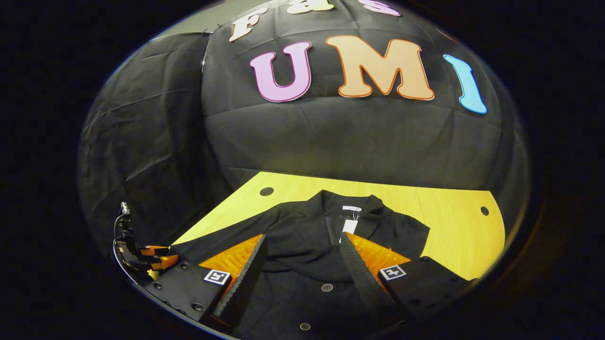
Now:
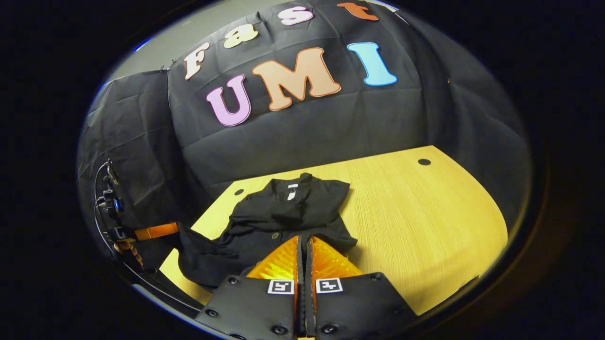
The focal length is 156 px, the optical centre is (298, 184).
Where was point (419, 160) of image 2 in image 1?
[481, 208]
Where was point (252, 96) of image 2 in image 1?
[316, 70]
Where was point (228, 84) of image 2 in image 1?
[284, 49]
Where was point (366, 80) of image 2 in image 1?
[460, 99]
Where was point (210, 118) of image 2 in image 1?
[248, 87]
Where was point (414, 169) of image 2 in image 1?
[478, 219]
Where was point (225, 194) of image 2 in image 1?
[247, 187]
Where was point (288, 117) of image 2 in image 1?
[359, 110]
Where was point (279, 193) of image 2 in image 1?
[329, 214]
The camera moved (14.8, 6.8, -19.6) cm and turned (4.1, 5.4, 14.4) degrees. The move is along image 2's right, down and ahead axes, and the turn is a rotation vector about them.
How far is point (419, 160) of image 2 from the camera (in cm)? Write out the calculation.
Same point in image 1: (481, 208)
Lens distortion: too large to triangulate
Depth ≈ 48.0 cm
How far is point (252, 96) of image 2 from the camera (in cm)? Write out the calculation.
Same point in image 1: (316, 70)
Lens distortion: too large to triangulate
Depth ≈ 64.9 cm
